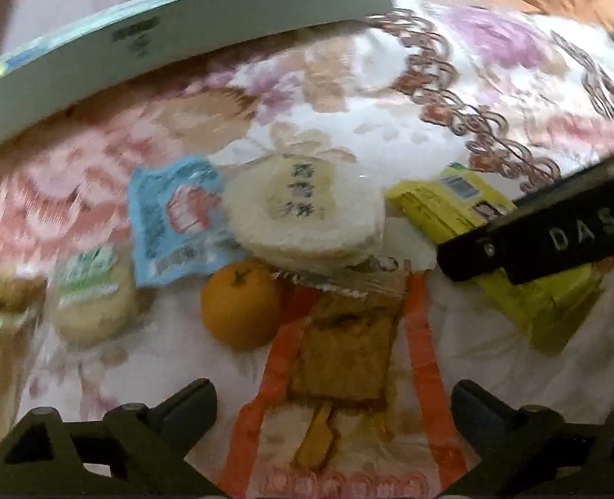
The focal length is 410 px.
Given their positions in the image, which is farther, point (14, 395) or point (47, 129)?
point (47, 129)

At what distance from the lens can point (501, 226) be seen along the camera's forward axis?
0.108 m

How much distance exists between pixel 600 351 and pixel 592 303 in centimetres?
2.4

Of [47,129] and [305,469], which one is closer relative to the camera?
[305,469]

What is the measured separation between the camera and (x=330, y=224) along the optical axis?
16.5 centimetres

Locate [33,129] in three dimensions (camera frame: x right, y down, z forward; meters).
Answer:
(-0.168, -0.077, 0.205)

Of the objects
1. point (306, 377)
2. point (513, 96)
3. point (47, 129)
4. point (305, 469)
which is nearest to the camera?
point (305, 469)

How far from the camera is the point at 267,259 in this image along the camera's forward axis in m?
0.166

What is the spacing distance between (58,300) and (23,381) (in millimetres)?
46

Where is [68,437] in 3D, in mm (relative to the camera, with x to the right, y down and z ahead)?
(-53, 39, 73)

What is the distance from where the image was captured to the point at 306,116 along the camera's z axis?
0.871ft

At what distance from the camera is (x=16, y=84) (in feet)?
0.525

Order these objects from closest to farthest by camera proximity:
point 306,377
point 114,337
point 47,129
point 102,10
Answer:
point 306,377 < point 114,337 < point 47,129 < point 102,10

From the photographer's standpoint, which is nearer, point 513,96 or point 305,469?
point 305,469

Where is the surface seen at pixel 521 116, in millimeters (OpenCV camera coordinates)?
(148, -97, 252)

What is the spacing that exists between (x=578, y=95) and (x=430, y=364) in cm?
29.1

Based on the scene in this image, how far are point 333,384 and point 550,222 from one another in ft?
0.302

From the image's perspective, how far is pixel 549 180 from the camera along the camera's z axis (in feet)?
0.713

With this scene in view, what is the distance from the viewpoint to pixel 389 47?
25.5cm

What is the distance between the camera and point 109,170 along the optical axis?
0.228m

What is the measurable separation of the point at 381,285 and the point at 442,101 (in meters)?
0.171

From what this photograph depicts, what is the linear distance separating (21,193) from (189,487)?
0.763ft

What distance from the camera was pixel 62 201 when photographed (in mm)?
221
